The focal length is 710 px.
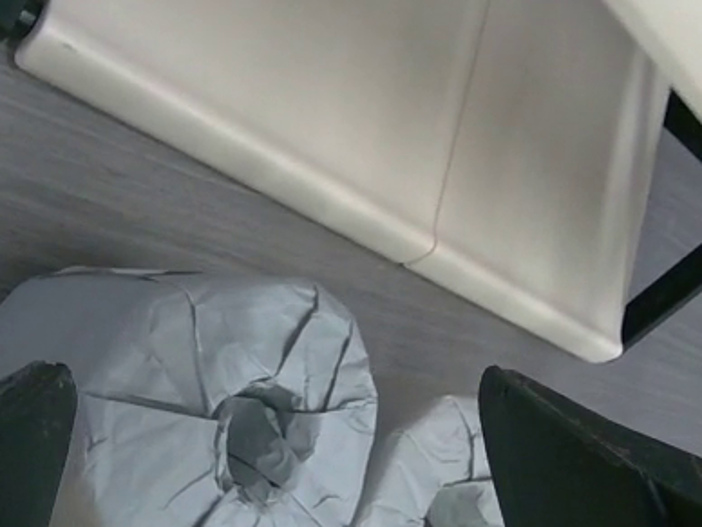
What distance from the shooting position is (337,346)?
0.23 m

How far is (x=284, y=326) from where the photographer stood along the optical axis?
0.21 m

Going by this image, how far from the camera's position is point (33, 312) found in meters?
0.23

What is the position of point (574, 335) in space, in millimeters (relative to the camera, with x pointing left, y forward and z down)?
(-155, 509, 51)

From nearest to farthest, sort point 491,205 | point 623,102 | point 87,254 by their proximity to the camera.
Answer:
point 87,254 < point 491,205 < point 623,102

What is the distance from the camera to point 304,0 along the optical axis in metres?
0.33

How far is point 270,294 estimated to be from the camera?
213 mm

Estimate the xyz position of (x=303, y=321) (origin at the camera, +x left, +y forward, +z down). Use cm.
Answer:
(1.5, 21.9, 1.8)

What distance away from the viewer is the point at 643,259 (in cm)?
62.4

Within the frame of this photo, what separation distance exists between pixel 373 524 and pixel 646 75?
0.45 m

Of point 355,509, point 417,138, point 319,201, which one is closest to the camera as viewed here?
point 355,509

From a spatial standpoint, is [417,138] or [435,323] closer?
[417,138]

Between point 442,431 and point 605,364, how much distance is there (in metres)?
0.36

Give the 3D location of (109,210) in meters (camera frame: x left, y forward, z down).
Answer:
(0.101, 0.291, -0.022)

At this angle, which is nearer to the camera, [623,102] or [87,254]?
[87,254]

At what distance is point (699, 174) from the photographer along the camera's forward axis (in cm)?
70.2

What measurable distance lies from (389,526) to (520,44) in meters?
0.31

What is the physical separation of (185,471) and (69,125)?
0.16 metres

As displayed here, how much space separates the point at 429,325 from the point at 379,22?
0.578 feet

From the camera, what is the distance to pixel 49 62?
25.3cm

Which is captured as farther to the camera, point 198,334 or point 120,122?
point 120,122

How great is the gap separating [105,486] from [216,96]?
17.4cm

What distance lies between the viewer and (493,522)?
0.28 meters
